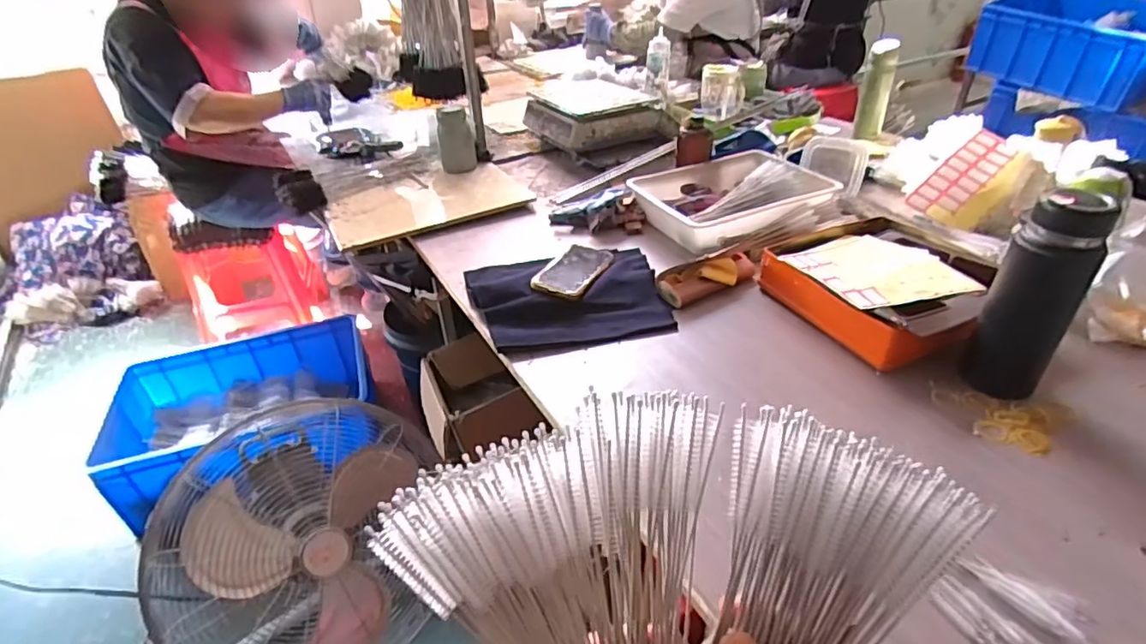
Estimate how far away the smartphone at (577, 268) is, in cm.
91.8
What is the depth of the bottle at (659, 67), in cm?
154.6
